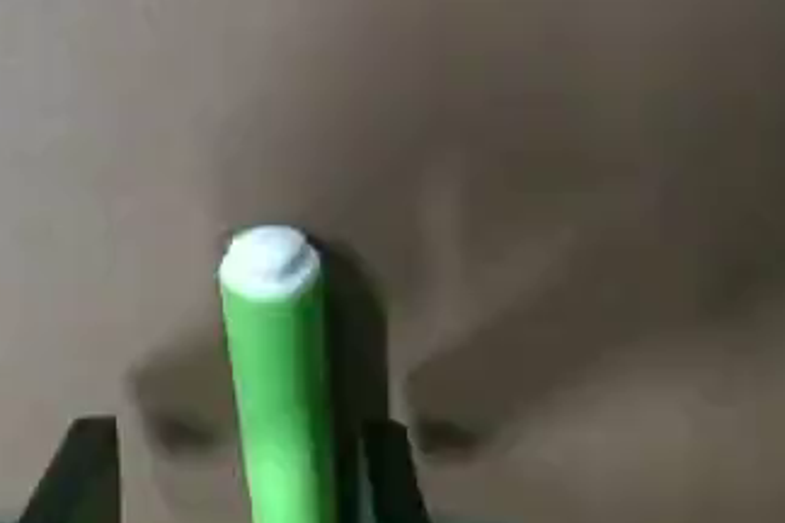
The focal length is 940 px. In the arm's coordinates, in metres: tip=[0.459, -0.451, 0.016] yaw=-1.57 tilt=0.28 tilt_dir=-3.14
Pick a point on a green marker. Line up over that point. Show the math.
Green marker: at (291, 446)
Where the gripper would land: (242, 460)
Gap right in the picture ≈ 0.008 m
Gap up in the picture ≈ 0.005 m
Picture right, in the arm's axes = (cos(yaw), sin(yaw)) = (cos(-1.57), sin(-1.57)) = (0.001, -1.000)
Picture up, in the arm's axes = (-sin(yaw), cos(yaw)) = (1.000, 0.001)
Move = gap right × picture right + gap up × picture up = 0.008 × (0.001, -1.000) + 0.005 × (1.000, 0.001) = (0.005, -0.008) m
Target = tip + move = (0.459, -0.451) + (0.005, -0.008) = (0.464, -0.459) m
Distance to move = √(0.005² + (-0.008)²) = 0.009 m
Already lined up (within 0.02 m)? 0.009 < 0.02, so yes
